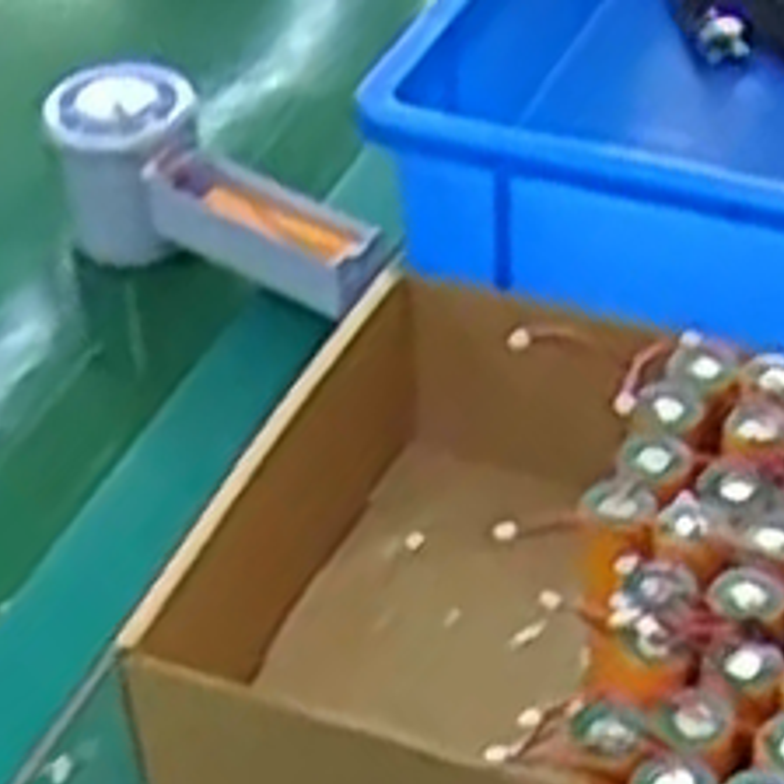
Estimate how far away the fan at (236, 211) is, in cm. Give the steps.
Edges: (51, 89), (341, 318)
True span ≈ 13.9 cm
Span in pixels = √((341 - 51)² + (318 - 89)²) = 370 px
Focal length ≈ 2110 px
Depth = focal length · true span / span in pixels = 2110 · 13.9 / 370 = 79.3 cm
